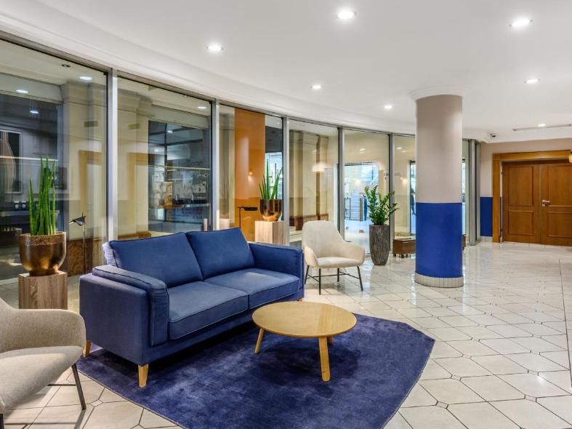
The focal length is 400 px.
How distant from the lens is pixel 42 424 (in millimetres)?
2160

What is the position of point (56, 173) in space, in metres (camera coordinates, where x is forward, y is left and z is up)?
(3.33, 2.00, 0.36)

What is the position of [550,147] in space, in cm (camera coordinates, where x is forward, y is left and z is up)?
(948, -594, 151)

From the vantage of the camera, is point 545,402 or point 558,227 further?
point 558,227

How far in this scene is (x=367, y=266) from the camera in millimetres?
6960

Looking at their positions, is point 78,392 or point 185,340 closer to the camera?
point 78,392

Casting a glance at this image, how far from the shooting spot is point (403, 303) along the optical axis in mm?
4691

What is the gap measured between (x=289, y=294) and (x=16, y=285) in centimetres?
238

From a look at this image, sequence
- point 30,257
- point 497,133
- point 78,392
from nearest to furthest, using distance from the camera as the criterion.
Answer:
point 78,392 → point 30,257 → point 497,133

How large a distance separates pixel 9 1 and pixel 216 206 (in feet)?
9.61

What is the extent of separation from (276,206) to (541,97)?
13.8ft

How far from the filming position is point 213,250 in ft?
12.9

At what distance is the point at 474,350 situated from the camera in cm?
338

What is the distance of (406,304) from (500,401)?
2.08 m

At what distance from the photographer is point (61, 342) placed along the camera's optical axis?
7.27 ft

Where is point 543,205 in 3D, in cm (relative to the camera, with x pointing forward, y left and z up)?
(967, -587, 22)

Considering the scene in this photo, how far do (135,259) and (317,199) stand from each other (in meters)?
4.18

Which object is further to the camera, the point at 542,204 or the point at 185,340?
the point at 542,204

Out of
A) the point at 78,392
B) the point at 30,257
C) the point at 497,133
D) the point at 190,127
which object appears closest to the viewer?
the point at 78,392

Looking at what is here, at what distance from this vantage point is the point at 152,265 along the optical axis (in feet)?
10.7

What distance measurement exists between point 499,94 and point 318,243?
10.9 ft

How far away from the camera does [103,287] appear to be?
277cm

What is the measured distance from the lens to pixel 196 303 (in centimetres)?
299
